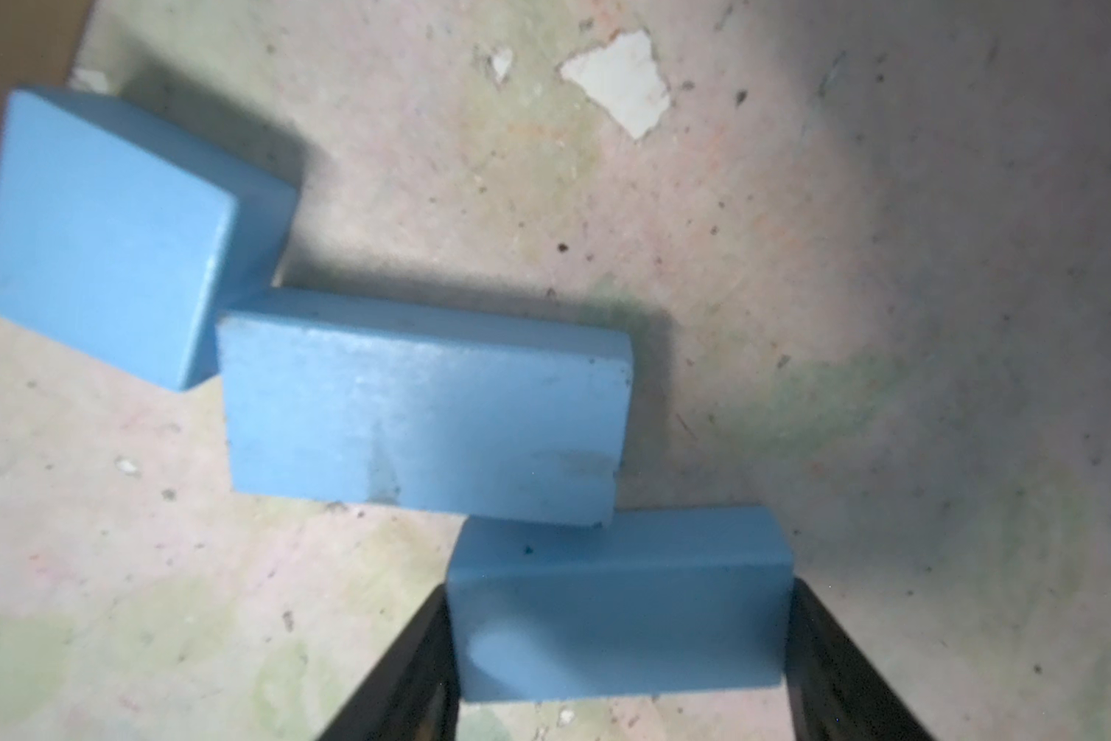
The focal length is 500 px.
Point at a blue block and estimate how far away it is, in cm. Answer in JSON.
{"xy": [620, 586], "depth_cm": 8.4}
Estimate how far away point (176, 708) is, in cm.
10.9
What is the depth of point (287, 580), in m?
0.101
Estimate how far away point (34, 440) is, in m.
0.091
